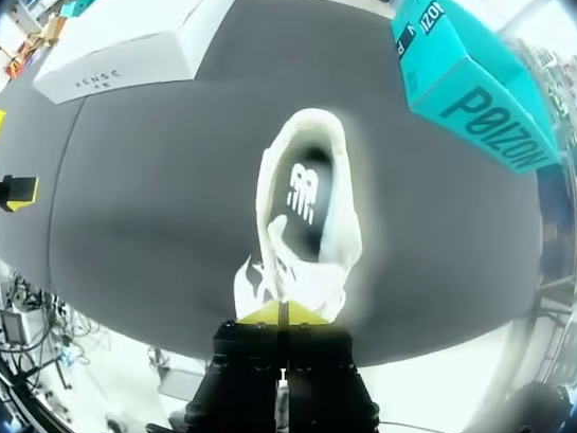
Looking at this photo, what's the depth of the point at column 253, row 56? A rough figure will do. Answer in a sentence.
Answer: From the viewpoint of this photo, the point at column 253, row 56 is 28 cm away.
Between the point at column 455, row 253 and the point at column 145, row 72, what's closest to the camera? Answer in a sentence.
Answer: When the point at column 455, row 253 and the point at column 145, row 72 are compared by distance to the camera, the closer is the point at column 145, row 72.
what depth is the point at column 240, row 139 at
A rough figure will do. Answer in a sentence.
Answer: The camera sees the point at column 240, row 139 at a depth of 27 cm.
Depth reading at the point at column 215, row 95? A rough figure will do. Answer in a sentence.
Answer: The estimated depth of the point at column 215, row 95 from the camera is 27 cm.
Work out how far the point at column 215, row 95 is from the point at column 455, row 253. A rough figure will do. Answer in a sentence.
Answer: The point at column 455, row 253 lies at a distance from the point at column 215, row 95 of about 44 cm.
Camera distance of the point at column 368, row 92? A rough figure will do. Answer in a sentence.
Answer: The distance from the camera to the point at column 368, row 92 is 30 cm.
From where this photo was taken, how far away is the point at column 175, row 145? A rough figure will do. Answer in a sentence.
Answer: The camera's distance to the point at column 175, row 145 comes out to 26 cm.
